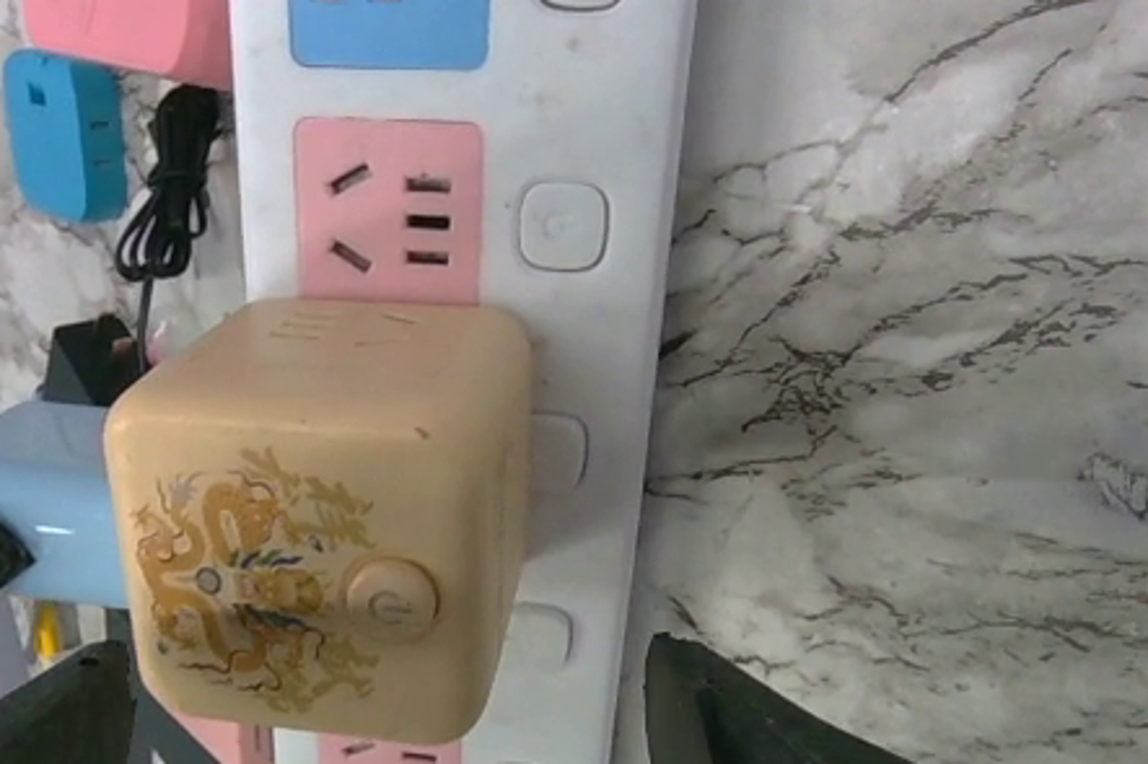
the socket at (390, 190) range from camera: 17.5 cm
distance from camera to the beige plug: 13.9 cm
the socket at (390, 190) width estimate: 3.3 cm
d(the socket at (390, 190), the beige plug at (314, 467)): 6.3 cm
